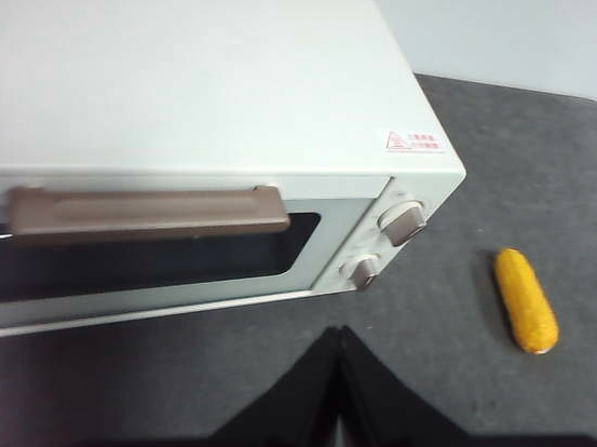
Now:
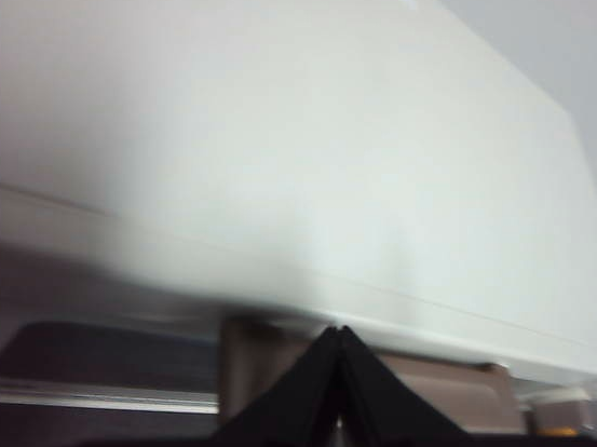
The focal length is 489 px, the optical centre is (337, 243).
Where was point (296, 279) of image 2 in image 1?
[56, 159]
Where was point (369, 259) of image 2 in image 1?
[124, 140]
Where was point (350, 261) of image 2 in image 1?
[105, 143]
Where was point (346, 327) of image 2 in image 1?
on the gripper
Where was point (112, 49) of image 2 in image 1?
out of view
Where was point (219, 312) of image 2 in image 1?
[12, 189]
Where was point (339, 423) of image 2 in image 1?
on the gripper
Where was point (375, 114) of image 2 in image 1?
[132, 54]
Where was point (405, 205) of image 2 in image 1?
[162, 103]
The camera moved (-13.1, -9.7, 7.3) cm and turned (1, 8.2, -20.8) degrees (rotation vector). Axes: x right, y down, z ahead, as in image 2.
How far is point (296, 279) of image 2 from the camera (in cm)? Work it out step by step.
In image 1: (56, 159)
Lens distortion: small
Corrected for the turn = (56, 159) rotated by (-1, -8.2, 20.8) degrees = (10, 44)
Disparity in x = 10 - 296 = -286 px
Pixels from centre = 10 - 337 = -327 px
Depth = (focal length * move right - pixels from centre * move ahead) / disparity = (489 * (-13.1) - (-327) * 7.3) / (-286) = (-6405.9 - (-2387.1)) / (-286) = -4018.8 / (-286) = 14.1 cm
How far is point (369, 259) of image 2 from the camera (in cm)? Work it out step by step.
In image 1: (124, 140)
Lens distortion: small
Corrected for the turn = (124, 140) rotated by (-1, -8.2, 20.8) degrees = (92, 55)
Disparity in x = 92 - 369 = -277 px
Pixels from centre = 92 - 337 = -245 px
Depth = (focal length * move right - pixels from centre * move ahead) / disparity = (489 * (-13.1) - (-245) * 7.3) / (-277) = (-6405.9 - (-1788.5)) / (-277) = -4617.4 / (-277) = 16.7 cm
